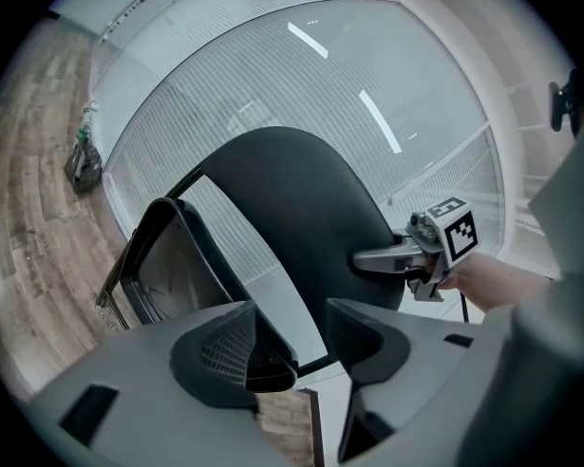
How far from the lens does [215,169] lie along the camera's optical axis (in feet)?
0.723

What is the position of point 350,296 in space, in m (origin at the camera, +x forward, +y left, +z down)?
(0.213, -0.096, 0.103)

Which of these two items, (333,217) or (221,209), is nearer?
(333,217)

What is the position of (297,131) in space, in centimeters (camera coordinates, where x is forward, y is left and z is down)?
(21.0, -0.9, -17.1)

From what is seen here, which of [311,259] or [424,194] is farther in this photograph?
[424,194]

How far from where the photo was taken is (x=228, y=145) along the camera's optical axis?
0.216 meters

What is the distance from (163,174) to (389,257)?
0.847 meters

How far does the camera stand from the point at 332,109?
0.439m

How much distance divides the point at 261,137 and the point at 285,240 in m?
0.178

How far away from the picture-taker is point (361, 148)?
1.554ft

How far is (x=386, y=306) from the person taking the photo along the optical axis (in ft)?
0.680

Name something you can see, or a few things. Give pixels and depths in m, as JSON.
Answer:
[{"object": "curved backrest", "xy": [302, 198], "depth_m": 0.214}]

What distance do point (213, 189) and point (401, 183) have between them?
770mm

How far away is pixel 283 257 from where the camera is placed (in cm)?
23.0

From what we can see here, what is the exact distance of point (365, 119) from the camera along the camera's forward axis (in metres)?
0.443

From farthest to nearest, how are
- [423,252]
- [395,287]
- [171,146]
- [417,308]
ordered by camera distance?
[417,308], [171,146], [395,287], [423,252]

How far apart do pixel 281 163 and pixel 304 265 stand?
16.6cm

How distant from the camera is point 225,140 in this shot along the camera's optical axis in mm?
469
